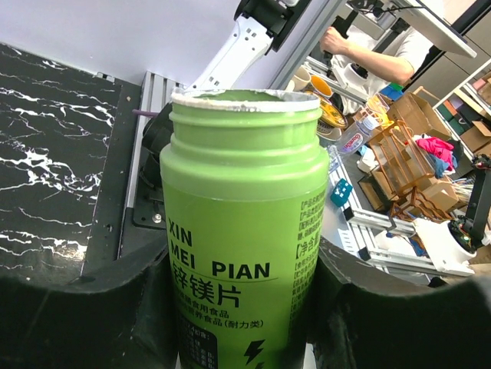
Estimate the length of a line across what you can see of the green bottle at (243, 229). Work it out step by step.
True span ≈ 4.5 cm
Opposite edges: (167, 229), (320, 229)
Apparent span = 320 - 167 = 153 px
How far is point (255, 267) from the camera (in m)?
0.079
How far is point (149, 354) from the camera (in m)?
0.084
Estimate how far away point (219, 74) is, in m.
0.442
